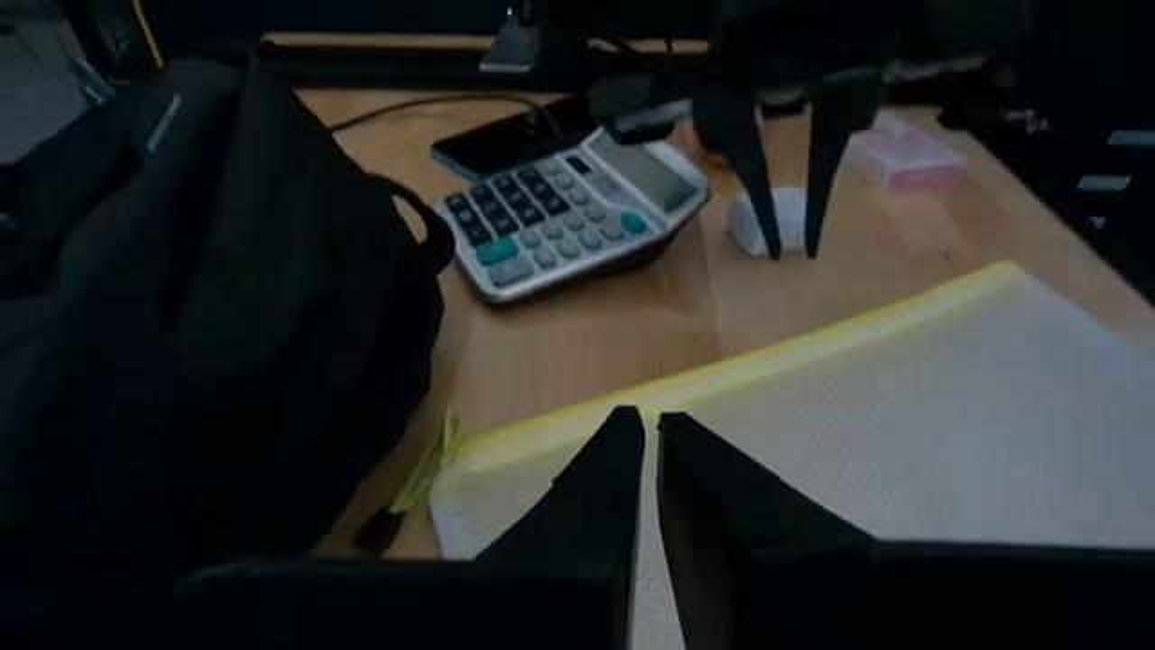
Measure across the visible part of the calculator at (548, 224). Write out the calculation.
Physical size: about 15.0 cm
Endpoints: (457, 263), (692, 164)
Size in pixels = sqrt((692 - 457)^2 + (263 - 164)^2) = 255 px
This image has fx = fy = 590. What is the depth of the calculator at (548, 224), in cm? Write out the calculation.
Distance from the camera = focal length * physical size / size in pixels = 590 * 15.0 / 255 = 34.7 cm
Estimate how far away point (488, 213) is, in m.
0.359
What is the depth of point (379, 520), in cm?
22.5
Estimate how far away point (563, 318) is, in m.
0.316
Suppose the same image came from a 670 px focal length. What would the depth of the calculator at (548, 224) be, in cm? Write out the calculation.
Distance from the camera = focal length * physical size / size in pixels = 670 * 15.0 / 255 = 39.4 cm
